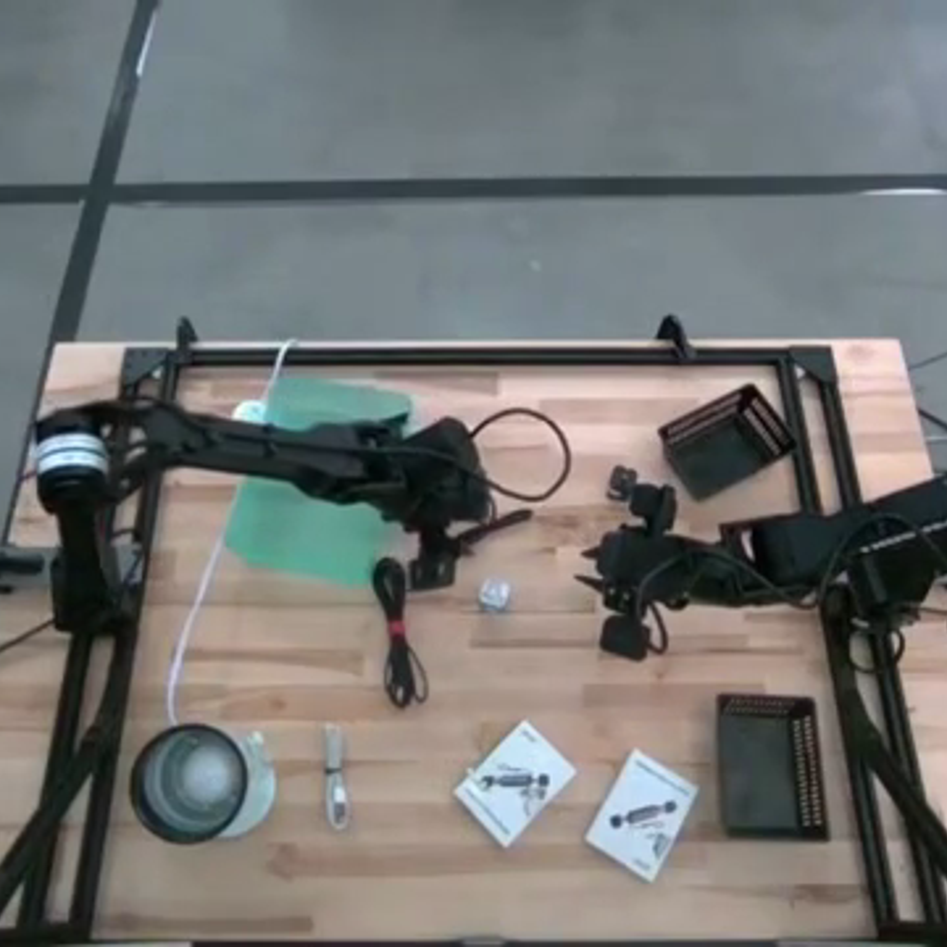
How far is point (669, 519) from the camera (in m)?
0.929
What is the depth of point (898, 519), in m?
0.727
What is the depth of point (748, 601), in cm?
78.3
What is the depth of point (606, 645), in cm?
87.7
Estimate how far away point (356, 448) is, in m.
0.833
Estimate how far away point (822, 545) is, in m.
0.761
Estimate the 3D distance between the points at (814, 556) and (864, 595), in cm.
19.5
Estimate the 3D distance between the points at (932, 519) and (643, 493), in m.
0.288
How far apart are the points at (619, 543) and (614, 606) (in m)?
0.094
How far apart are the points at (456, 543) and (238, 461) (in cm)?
30.6
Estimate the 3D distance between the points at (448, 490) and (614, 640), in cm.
24.0
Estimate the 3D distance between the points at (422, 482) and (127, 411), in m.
0.297
